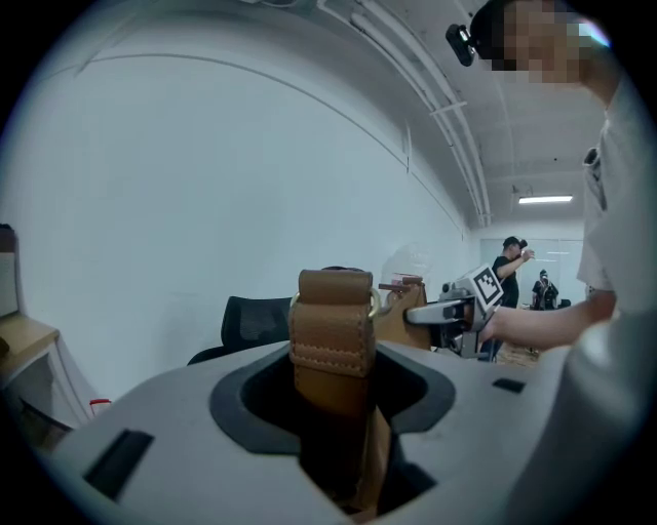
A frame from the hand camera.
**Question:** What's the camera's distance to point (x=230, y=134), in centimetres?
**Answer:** 46.0 cm

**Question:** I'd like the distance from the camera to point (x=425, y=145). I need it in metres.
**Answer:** 1.540 m

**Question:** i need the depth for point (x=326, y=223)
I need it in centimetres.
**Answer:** 75.4 cm

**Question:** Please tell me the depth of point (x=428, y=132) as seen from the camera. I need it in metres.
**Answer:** 1.364 m

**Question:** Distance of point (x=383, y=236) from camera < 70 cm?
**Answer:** no

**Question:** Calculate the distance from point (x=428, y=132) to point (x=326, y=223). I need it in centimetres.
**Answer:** 196.3 cm

